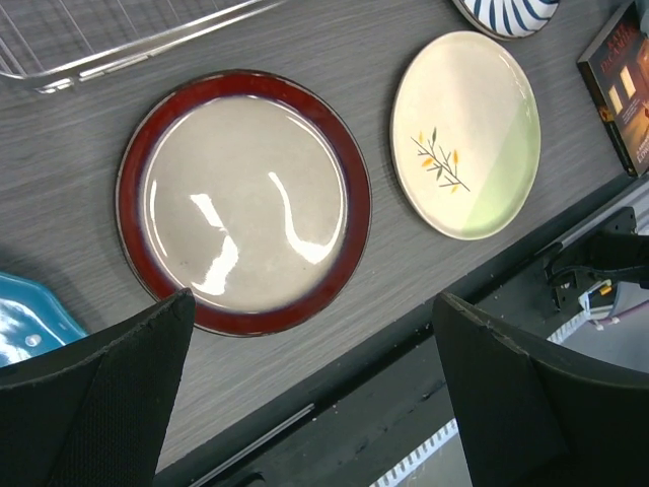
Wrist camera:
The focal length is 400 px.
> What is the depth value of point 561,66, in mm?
Looking through the camera, point 561,66 is about 487mm away.
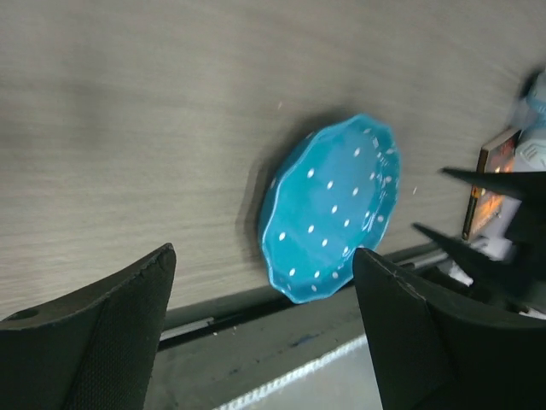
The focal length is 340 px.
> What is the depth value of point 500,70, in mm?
Looking through the camera, point 500,70 is about 510mm away.
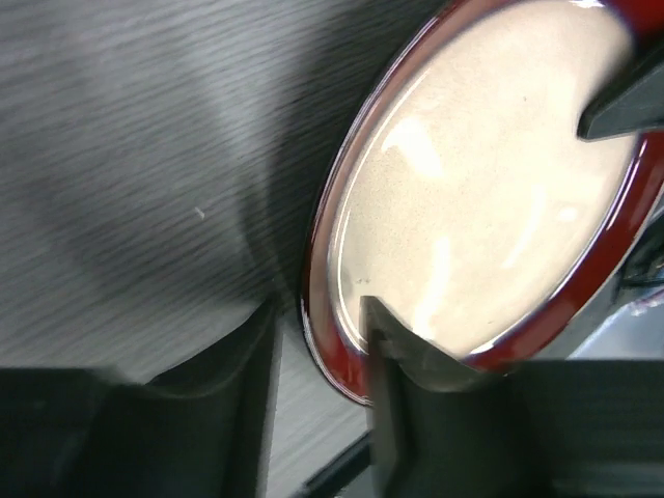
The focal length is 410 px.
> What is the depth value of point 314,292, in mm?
Looking through the camera, point 314,292 is about 138mm away.
